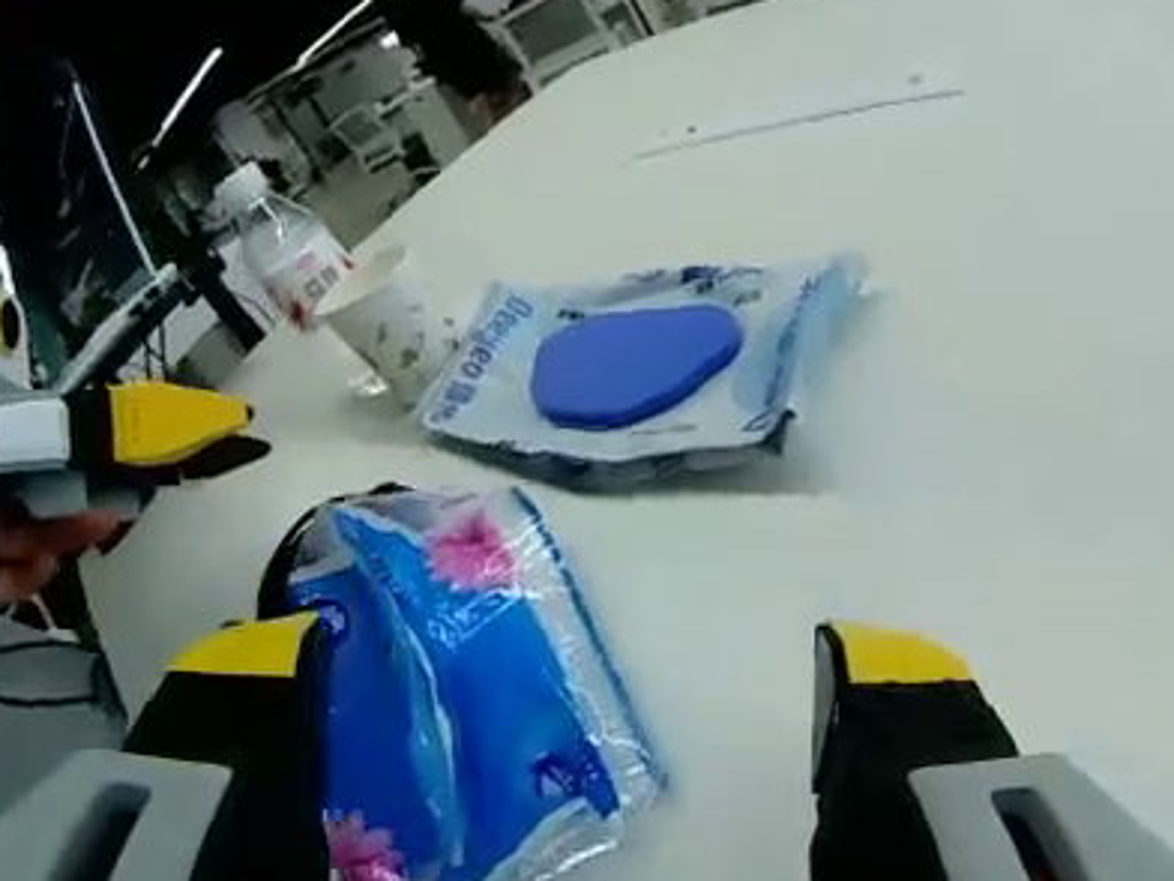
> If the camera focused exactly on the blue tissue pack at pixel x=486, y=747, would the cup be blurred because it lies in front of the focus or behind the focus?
Behind the focus.
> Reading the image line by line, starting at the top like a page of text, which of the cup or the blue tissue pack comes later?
The blue tissue pack.
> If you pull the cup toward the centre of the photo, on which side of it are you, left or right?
Right.
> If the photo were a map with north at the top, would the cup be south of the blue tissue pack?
No.
